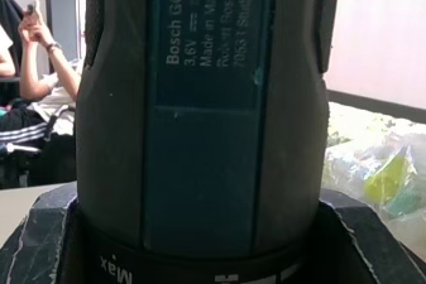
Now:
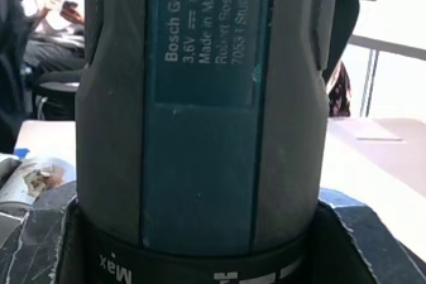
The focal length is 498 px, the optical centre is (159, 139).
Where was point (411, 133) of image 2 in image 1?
hidden
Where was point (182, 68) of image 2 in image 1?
moved
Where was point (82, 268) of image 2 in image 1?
on the gripper
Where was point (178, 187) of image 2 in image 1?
moved
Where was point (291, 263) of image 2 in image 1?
on the gripper
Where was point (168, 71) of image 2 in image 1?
moved
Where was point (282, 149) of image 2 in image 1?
on the gripper
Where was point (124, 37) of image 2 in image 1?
on the gripper
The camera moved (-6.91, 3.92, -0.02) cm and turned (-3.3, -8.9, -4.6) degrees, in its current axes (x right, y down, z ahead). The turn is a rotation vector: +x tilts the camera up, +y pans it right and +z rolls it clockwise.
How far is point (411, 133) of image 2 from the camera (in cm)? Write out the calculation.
Match in image 1: hidden, so can't triangulate
Estimated depth ≈ 71.7 cm
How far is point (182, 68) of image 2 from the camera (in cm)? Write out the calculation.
Match in image 1: it moved, so can't triangulate
Estimated depth ≈ 6.2 cm
